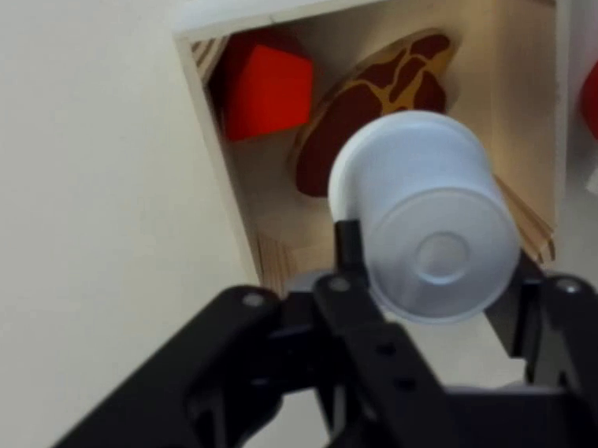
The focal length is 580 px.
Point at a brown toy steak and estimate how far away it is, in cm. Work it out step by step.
Pixel: (389, 84)
Edge pixels: (291, 165), (454, 49)
Apparent size = sqrt((454 - 291)^2 + (165 - 49)^2) = 200 px
Actual size: about 8.8 cm
Distance from the camera = focal length * actual size / apparent size = 580 * 8.8 / 200 = 25.5 cm
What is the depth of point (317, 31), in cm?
24.5
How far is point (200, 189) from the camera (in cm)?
27.5
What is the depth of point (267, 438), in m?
0.360
